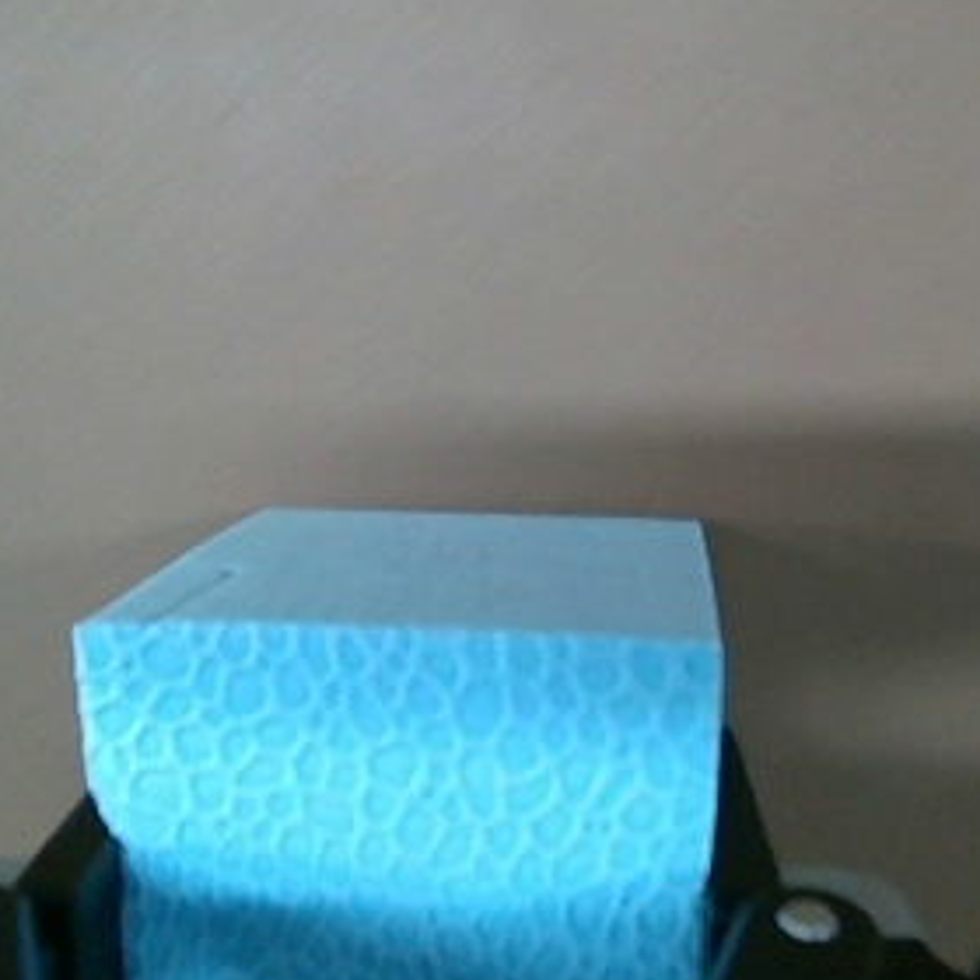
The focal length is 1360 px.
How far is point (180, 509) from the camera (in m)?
0.190
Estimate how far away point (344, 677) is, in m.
0.125
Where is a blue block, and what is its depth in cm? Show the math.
Pixel: (400, 750)
Endpoints: (106, 822), (712, 822)
Size in pixels = 712 - 106 = 606 px
Physical size ~ 5.8 cm
Depth = focal length * physical size / size in pixels = 1360 * 5.8 / 606 = 13.0 cm
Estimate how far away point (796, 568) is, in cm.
18.3
